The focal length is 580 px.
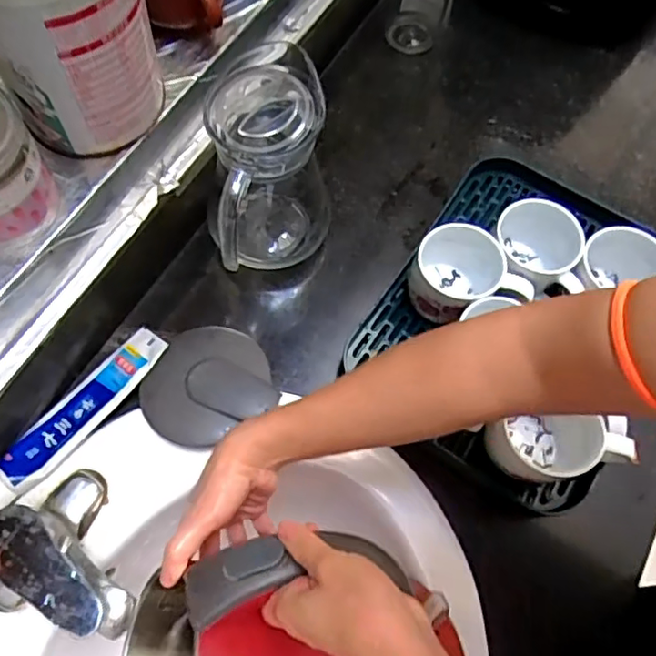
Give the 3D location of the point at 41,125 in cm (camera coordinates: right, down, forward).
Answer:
(-23.4, -16.5, 44.7)

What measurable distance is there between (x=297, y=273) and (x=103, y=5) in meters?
0.343

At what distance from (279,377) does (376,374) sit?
0.221 metres

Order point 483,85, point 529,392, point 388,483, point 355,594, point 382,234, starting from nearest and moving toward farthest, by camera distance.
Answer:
point 355,594 → point 529,392 → point 388,483 → point 382,234 → point 483,85

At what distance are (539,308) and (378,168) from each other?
1.291 feet

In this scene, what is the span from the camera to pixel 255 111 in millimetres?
464

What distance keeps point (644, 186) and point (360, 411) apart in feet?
1.705

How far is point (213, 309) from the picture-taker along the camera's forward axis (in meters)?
0.647

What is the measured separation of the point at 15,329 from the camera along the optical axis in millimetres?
476

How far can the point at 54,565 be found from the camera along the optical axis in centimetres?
41.9

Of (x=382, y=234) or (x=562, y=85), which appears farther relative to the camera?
(x=562, y=85)

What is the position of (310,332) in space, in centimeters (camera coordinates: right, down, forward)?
(-2.0, 0.4, 62.1)

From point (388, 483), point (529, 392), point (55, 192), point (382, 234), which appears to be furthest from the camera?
point (382, 234)

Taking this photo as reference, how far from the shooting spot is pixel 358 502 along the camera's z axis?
22.90 inches

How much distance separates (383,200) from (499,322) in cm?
35.0

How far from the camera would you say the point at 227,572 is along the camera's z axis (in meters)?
0.367

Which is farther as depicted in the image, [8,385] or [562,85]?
[562,85]

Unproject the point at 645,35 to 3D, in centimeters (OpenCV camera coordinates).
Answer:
(43.7, -40.6, 82.4)

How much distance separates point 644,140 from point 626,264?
220mm

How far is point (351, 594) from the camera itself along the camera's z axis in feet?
1.044

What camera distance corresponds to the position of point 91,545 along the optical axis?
51.7 centimetres

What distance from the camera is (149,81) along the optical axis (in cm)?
47.2

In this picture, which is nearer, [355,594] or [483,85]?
[355,594]
